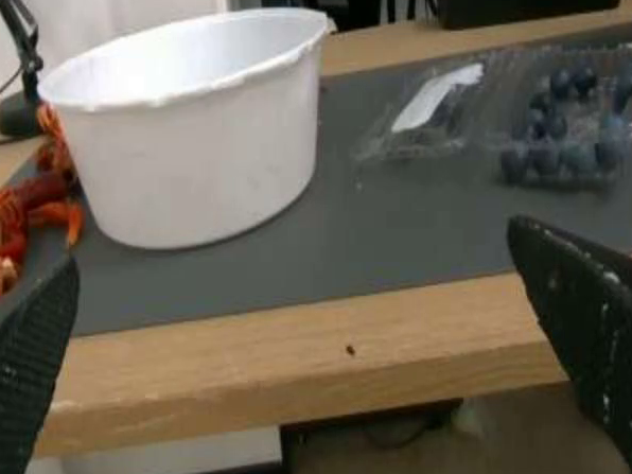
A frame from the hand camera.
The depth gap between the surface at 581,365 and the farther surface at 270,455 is 105.3 centimetres.
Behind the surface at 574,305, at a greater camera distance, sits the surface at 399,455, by 110.2 centimetres.
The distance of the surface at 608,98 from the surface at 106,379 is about 42.1 centimetres.
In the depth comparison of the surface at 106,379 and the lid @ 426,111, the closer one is the surface at 106,379.
